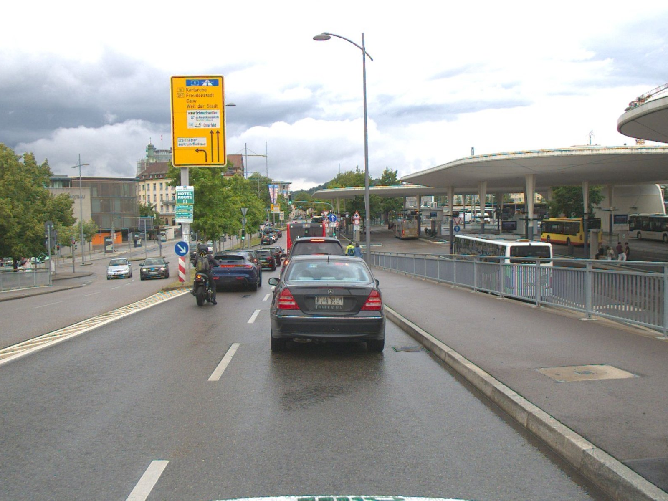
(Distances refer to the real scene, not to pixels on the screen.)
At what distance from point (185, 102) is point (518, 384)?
80.4 ft

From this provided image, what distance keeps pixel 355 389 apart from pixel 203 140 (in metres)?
23.0

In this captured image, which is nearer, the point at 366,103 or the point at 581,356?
the point at 581,356

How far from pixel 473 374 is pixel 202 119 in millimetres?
23070

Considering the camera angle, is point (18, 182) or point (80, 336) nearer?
point (80, 336)

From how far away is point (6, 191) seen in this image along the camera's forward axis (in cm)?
5490

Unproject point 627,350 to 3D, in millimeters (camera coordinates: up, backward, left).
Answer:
(-1177, -8412, -3614)

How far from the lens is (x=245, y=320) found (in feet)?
46.3

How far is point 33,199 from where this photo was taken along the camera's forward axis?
5889cm

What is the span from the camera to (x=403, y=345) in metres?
10.8

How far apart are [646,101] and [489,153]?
2021 cm

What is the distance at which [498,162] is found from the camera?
39.5 m

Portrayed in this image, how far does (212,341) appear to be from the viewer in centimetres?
1114

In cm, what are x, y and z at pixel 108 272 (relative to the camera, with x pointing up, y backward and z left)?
(-164, -5308, 1789)

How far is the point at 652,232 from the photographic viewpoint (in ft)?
263

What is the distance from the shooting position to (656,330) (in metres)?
10.0

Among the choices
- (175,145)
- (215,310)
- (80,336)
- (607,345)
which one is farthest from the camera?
(175,145)

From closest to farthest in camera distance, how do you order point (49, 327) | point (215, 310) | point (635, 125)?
point (49, 327) < point (215, 310) < point (635, 125)

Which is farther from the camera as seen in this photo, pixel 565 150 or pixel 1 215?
pixel 1 215

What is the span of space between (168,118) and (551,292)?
1978 cm

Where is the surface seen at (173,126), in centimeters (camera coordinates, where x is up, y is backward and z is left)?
(508, -2868, 689)

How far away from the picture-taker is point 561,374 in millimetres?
7299

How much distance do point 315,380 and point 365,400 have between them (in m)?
1.11
